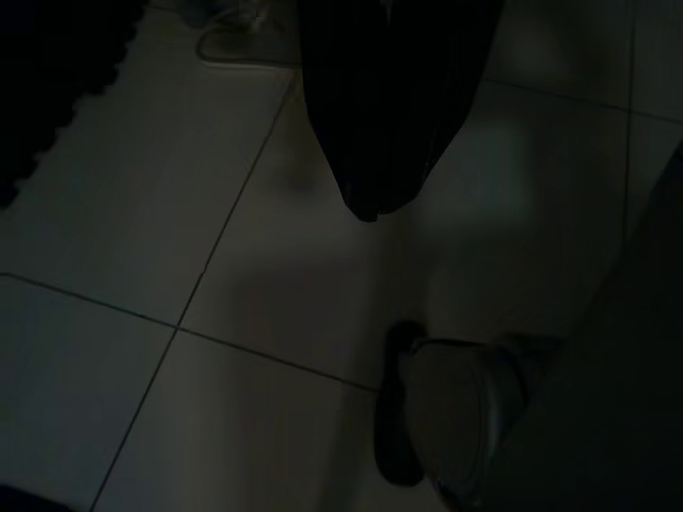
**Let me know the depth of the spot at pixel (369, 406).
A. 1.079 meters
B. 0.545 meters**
B.

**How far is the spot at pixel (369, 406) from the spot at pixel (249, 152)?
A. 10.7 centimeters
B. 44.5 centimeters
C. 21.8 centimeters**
B.

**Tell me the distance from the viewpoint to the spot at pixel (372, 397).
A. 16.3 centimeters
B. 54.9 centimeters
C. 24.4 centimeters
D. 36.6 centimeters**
B.

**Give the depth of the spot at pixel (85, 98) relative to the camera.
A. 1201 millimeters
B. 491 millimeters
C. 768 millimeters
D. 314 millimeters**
C.

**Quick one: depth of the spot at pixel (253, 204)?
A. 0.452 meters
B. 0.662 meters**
B.

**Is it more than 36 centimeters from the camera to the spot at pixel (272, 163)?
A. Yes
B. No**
A.

